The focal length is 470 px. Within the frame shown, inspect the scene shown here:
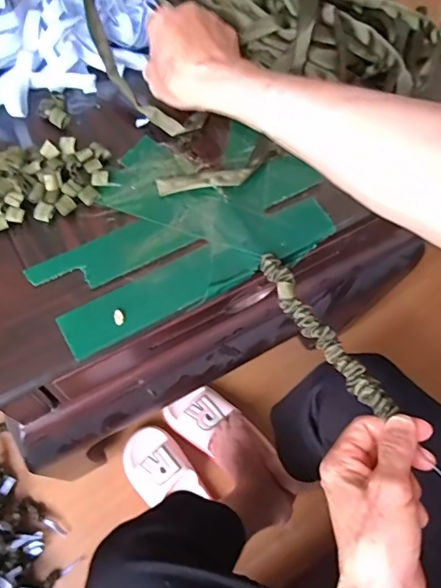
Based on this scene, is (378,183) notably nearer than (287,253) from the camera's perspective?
Yes

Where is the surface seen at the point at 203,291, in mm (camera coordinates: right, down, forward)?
(-15, -2, 388)

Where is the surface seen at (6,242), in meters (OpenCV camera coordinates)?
(-0.182, -0.044, 0.384)

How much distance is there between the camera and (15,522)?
0.78 metres

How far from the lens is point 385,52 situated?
1.471 feet

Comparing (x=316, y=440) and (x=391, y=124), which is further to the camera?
(x=316, y=440)

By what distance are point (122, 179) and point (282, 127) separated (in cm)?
15.0

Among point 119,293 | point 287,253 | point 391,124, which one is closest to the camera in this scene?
point 391,124

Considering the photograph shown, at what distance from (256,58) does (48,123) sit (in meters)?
0.20

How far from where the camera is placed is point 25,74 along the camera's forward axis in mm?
426

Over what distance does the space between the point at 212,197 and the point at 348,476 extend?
0.25 metres

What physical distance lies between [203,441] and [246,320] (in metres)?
0.41

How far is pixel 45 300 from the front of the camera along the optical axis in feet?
1.21

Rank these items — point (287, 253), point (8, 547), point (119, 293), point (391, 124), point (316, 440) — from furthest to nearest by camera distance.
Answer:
point (8, 547) > point (316, 440) > point (287, 253) > point (119, 293) > point (391, 124)

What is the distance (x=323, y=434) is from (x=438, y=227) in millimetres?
311

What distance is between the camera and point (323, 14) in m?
0.45

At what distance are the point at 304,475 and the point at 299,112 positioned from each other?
0.56 meters

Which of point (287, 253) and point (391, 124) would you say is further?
point (287, 253)

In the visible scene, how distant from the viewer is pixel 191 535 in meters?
0.46

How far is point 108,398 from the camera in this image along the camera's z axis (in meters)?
0.51

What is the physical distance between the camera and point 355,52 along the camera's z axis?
1.499 ft

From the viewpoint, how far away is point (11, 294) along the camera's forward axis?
36.6 centimetres

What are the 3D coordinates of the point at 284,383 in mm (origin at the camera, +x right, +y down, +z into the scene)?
(125, 181, 957)
